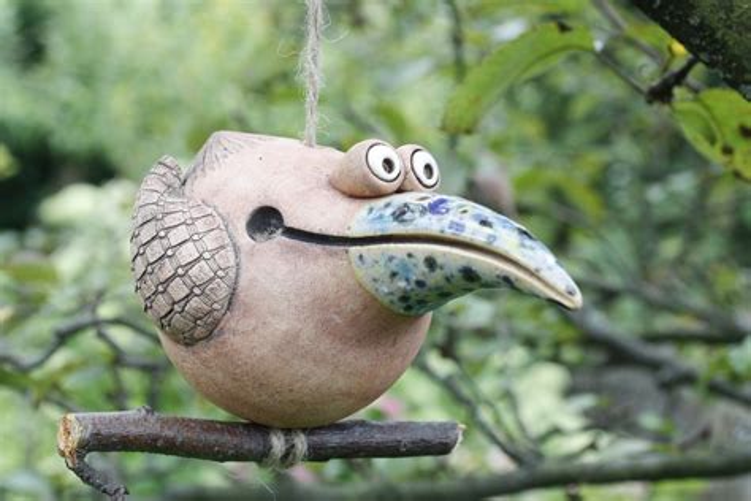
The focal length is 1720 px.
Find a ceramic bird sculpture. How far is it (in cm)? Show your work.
Position in the image: (312, 268)
Endpoints: (135, 278), (553, 259)
Apparent size = √((553 − 135)² + (278 − 259)²) = 418 px
Actual size ≈ 19.4 cm
Distance = focal length × actual size / apparent size = 1720 × 19.4 / 418 = 79.8 cm
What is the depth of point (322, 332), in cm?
79.3
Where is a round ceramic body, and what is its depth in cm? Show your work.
Position in the image: (292, 295)
Endpoints: (254, 137), (320, 422)
Apparent size = √((320 − 254)² + (422 − 137)²) = 293 px
Actual size ≈ 13.6 cm
Distance = focal length × actual size / apparent size = 1720 × 13.6 / 293 = 79.8 cm
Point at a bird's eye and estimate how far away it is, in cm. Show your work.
Position in the image: (368, 170)
Endpoints: (330, 179), (401, 162)
Apparent size = √((401 − 330)² + (179 − 162)²) = 73 px
Actual size ≈ 3.4 cm
Distance = focal length × actual size / apparent size = 1720 × 3.4 / 73 = 80.1 cm
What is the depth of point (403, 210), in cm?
76.6
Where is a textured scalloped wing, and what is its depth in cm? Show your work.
Position in the image: (181, 257)
Endpoints: (159, 160), (200, 340)
Apparent size = √((200 − 159)² + (340 − 160)²) = 185 px
Actual size ≈ 8.5 cm
Distance = focal length × actual size / apparent size = 1720 × 8.5 / 185 = 79.0 cm
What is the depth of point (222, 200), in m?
0.809
